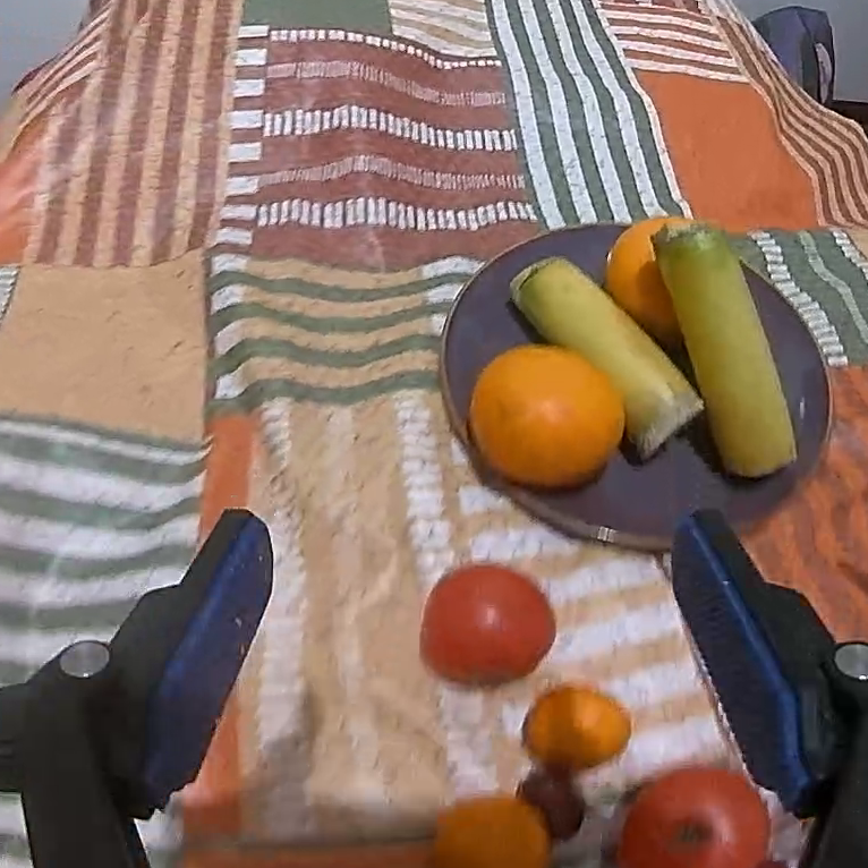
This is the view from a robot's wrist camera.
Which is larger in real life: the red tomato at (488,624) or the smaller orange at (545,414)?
the smaller orange
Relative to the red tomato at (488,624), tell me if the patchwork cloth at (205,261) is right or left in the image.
left
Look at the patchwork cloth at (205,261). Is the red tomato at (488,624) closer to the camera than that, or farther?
closer
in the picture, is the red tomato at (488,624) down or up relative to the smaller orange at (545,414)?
down
